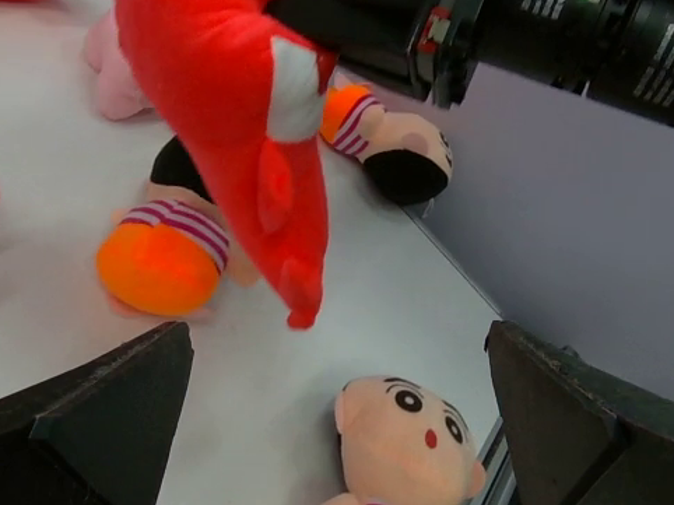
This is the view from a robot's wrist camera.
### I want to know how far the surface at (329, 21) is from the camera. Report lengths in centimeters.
Approximately 25.0 cm.

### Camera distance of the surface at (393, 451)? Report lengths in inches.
Approximately 14.3 in.

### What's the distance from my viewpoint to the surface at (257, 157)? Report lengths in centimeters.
Approximately 24.9 cm.

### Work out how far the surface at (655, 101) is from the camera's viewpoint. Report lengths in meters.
Approximately 0.226 m.

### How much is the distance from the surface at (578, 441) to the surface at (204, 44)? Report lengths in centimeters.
Approximately 19.1 cm.

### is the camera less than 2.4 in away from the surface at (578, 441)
No.

